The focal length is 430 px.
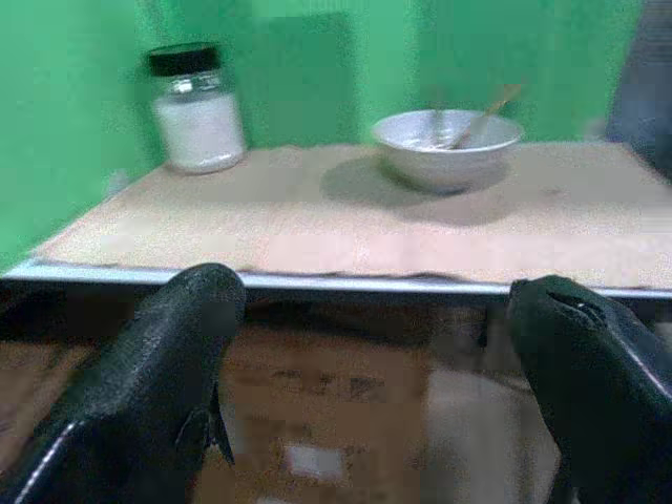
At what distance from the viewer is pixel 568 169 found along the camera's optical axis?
49.8cm

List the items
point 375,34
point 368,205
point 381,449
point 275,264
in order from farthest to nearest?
point 381,449 → point 375,34 → point 368,205 → point 275,264

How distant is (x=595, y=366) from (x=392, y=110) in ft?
1.846

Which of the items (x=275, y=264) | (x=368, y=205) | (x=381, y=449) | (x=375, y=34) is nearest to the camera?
(x=275, y=264)

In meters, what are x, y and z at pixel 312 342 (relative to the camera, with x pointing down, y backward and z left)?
(0.119, -0.567, 0.038)

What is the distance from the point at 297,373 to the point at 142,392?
569 mm

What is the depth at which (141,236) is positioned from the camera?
1.454ft

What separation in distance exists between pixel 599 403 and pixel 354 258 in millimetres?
312

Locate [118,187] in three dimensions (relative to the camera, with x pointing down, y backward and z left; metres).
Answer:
(-0.083, -0.539, 0.283)

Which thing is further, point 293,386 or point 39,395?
point 293,386

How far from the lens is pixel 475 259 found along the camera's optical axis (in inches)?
14.31

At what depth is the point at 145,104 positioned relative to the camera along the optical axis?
1.864 ft

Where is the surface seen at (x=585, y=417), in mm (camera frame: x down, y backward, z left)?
(28, -72, -42)

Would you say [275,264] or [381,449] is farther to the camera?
[381,449]

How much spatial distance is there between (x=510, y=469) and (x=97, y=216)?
83.6cm

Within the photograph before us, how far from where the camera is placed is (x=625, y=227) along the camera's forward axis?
38.9 cm

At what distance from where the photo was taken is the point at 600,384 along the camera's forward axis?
0.225 ft

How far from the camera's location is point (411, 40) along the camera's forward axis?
1.778 ft

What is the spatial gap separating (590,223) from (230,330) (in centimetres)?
40.2

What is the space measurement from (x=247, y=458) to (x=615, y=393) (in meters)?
0.793

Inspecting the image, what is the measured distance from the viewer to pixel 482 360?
1028 millimetres

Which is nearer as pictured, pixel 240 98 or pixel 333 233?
pixel 333 233

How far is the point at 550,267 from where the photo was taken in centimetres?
34.7
